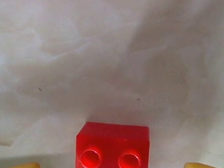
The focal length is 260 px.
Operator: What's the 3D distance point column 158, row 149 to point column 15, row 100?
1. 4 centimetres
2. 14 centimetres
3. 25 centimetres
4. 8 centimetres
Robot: 4
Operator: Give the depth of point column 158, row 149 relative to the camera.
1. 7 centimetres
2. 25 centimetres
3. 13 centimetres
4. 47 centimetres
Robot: 3
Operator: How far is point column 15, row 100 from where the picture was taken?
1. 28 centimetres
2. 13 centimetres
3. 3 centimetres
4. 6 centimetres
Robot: 2
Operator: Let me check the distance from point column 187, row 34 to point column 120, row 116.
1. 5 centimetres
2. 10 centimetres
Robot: 1
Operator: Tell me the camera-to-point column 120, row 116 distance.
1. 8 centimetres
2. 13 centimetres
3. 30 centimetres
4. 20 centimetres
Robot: 2
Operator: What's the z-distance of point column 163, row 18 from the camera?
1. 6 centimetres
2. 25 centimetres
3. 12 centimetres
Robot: 3
